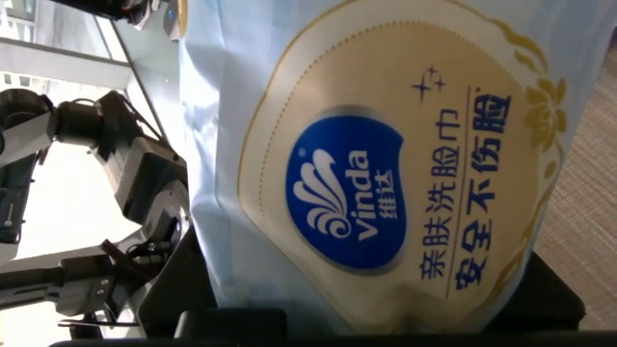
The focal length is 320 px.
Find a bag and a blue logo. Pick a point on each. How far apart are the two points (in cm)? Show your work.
Bag: pixel (384, 111), depth ~ 6.0 cm
Blue logo: pixel (343, 189), depth ~ 6.3 cm
Difference in the image plane ~ 1.7 cm
Depth difference = 6.3 - 6.0 = 0.3 cm
Total distance = sqrt(difference in the image plane**2 + depth difference**2) = sqrt(1.7**2 + 0.3**2) = 1.7 cm
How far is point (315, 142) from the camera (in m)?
0.062
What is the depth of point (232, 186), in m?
0.068
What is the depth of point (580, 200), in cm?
20.7
